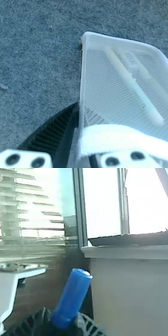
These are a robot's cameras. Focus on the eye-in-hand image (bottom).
Measured from the camera, the closer of the blue pen @ column 69, row 294 and point column 147, row 206 is the blue pen @ column 69, row 294.
The depth at point column 36, row 169 is 0.698 m.
Point column 154, row 308 and point column 103, row 230 sit about 0.272 m from each other.
In this image, the depth of point column 136, row 313 is roughly 0.637 m.
Measured from the camera, point column 154, row 308 is 0.591 m away.
The image puts point column 141, row 190 at a depth of 0.812 m.
The blue pen @ column 69, row 294 and point column 147, row 206 are 0.730 m apart.
